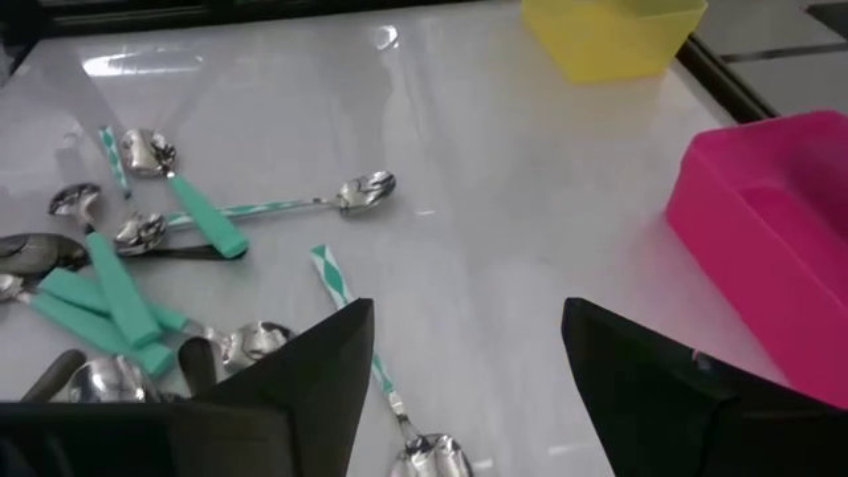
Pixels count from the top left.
Prompt: Do you know how far the fingertips are from the yellow bin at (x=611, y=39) (millimeters)? No need to be exact. Reply in plain English.
Response: Approximately 385 mm.

Prompt: By how much, and which way, is the teal handle at (x=134, y=319) off to the side of the gripper (millimeters)? No need to be exact. Reply in plain English.
Response: Maybe 189 mm left.

Prompt: In the direction the gripper is pointing, how far off is the spoon at (x=366, y=190) (millimeters)? No need to be exact. Reply in plain English.
Response: Estimated 227 mm.

